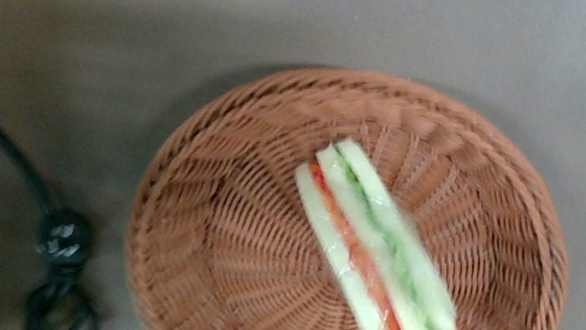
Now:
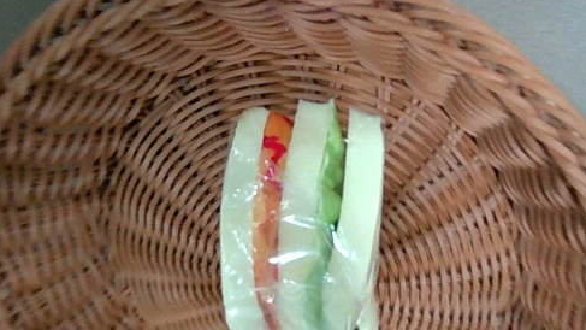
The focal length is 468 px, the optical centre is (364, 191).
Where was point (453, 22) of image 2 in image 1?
[386, 85]
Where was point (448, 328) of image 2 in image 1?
[454, 268]
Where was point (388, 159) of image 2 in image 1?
[379, 170]
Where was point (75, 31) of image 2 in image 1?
[181, 153]
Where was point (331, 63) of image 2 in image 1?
[325, 123]
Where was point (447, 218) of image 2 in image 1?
[428, 195]
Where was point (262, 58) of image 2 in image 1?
[284, 133]
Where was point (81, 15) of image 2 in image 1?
[181, 143]
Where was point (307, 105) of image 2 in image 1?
[321, 153]
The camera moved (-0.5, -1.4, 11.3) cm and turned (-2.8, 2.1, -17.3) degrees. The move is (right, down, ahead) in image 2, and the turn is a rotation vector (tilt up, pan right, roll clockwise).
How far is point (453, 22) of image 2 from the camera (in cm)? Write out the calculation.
Match in image 1: (386, 85)
Lens distortion: small
With the camera's turn undone = (386, 85) rotated by (2.8, -2.1, 17.3) degrees = (404, 70)
Parallax in x = 404 - 453 = -49 px
Pixels from centre = 404 - 364 = 40 px
Depth = (focal length × move right - pixels from centre × move ahead) / parallax = (468 × (-0.5) - 40 × 11.3) / (-49) = (-234 - 452) / (-49) = -686 / (-49) = 14.0 cm
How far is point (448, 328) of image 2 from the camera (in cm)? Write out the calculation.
Match in image 1: (454, 268)
Lens distortion: small
With the camera's turn undone = (454, 268) rotated by (2.8, -2.1, 17.3) degrees = (413, 265)
Parallax in y = 265 - 328 = -63 px
Pixels from centre = 265 - 191 = 74 px
Depth = (focal length × move down - pixels from centre × move ahead) / parallax = (468 × (-1.4) - 74 × 11.3) / (-63) = (-655.2 - 836.2) / (-63) = -1491.4 / (-63) = 23.7 cm
